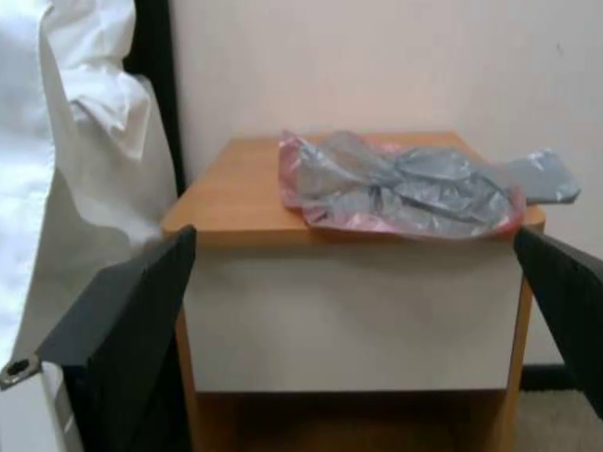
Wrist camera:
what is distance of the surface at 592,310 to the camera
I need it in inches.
around 3.3in
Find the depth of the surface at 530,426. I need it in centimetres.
around 76.0cm
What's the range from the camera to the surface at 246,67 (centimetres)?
around 67.6cm
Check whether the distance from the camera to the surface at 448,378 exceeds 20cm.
yep
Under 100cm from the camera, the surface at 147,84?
yep
